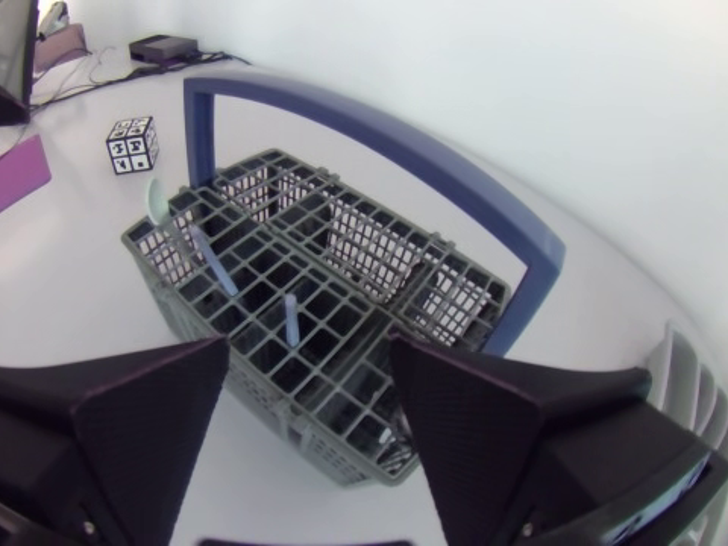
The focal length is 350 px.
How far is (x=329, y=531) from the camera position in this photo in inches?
7.87

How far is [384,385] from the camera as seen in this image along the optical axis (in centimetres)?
16.0

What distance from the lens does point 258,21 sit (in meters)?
0.64

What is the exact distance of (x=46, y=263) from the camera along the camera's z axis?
275 millimetres

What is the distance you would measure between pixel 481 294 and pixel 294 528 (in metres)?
0.21

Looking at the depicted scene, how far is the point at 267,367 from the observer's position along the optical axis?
16.4 cm

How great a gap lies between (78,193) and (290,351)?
435mm

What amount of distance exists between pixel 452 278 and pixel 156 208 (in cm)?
19.3

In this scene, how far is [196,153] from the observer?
0.20 metres

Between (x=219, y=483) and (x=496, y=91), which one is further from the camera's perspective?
(x=496, y=91)

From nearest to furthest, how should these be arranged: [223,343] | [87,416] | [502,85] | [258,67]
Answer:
[87,416]
[223,343]
[502,85]
[258,67]

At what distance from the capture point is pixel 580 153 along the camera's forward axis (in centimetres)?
47.0

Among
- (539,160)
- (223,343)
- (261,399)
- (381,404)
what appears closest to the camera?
(223,343)

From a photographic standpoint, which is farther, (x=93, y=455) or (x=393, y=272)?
(x=393, y=272)

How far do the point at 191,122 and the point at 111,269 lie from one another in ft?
0.73

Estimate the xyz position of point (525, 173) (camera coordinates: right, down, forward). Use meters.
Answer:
(0.294, -0.171, 0.553)

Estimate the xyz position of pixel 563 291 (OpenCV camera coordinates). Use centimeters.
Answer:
(26.3, 2.7, 39.9)

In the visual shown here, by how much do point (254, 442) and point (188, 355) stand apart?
0.20 m

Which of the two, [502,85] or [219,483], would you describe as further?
[502,85]

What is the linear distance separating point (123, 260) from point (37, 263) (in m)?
0.13

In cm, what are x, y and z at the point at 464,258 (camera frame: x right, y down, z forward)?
(6.8, -0.9, 22.4)

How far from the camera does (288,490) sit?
21.4 cm

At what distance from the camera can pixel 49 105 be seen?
0.52 metres
